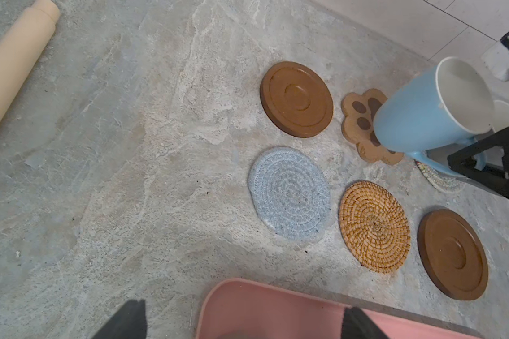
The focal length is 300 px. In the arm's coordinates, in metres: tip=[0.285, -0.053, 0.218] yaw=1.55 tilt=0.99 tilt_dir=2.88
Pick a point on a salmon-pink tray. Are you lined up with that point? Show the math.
Salmon-pink tray: pixel (259, 309)
Spot straight below the gripper: (158, 315)
Offset right in the image ≈ 0.097 m
Offset up in the image ≈ 0.003 m
Image right, in the arm's axes = (cos(yaw), sin(yaw)) = (cos(1.55), sin(1.55)) = (0.021, 1.000)
Image up, in the arm's axes = (-sin(yaw), cos(yaw)) = (-1.000, 0.021)
Move = offset right × image right + offset up × image up = 0.097 × (0.021, 1.000) + 0.003 × (-1.000, 0.021) = (-0.001, 0.097) m
New position = tip + move = (0.285, -0.053) + (-0.001, 0.097) = (0.284, 0.044) m
Distance to move = √((-0.001)² + 0.097²) = 0.097 m
Lined up (within 0.02 m)? 0.097 ≥ 0.02, so no
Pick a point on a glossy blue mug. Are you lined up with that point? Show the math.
Glossy blue mug: pixel (439, 109)
Spot straight below the gripper: (158, 315)
Offset right in the image ≈ 0.242 m
Offset up in the image ≈ 0.169 m
Image right, in the arm's axes = (cos(yaw), sin(yaw)) = (cos(1.55), sin(1.55)) = (0.021, 1.000)
Image up, in the arm's axes = (-sin(yaw), cos(yaw)) = (-1.000, 0.021)
Move = offset right × image right + offset up × image up = 0.242 × (0.021, 1.000) + 0.169 × (-1.000, 0.021) = (-0.164, 0.246) m
New position = tip + move = (0.285, -0.053) + (-0.164, 0.246) = (0.121, 0.193) m
Distance to move = √((-0.164)² + 0.246²) = 0.296 m
Lined up (within 0.02 m)? 0.296 ≥ 0.02, so no
